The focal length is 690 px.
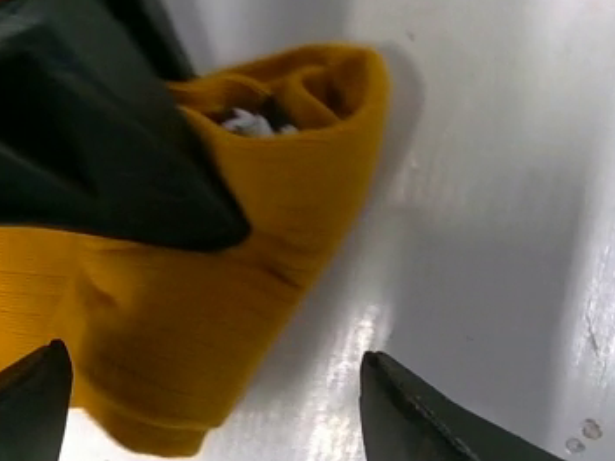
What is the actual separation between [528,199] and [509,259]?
0.01m

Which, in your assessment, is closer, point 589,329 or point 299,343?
point 589,329

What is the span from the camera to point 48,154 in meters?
0.12

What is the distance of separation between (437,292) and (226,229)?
51 millimetres

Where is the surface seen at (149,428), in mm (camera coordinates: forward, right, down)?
(150, -36, 45)

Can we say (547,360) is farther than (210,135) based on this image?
Yes

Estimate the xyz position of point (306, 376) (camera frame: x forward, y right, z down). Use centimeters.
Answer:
(17.1, 0.0, 3.7)

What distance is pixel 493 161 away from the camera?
154 mm

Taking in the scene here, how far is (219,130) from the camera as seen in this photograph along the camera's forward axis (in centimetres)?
13.3

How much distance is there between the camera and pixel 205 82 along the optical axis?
146 mm

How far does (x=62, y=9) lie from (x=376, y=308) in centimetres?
10.0

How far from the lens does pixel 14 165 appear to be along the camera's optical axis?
12.0 cm

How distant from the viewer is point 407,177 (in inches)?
6.31

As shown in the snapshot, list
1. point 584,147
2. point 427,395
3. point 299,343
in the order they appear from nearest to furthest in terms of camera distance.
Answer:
point 427,395 < point 584,147 < point 299,343

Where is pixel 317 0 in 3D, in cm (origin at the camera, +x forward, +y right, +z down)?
(16.3, 0.2, -5.3)

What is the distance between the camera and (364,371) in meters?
0.15

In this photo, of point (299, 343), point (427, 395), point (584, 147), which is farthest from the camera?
point (299, 343)

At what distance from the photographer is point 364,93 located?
0.477ft

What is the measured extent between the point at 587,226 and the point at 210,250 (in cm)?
8.0

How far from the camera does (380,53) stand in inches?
6.29

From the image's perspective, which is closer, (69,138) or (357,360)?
(69,138)

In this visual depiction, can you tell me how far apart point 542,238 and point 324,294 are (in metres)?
0.05
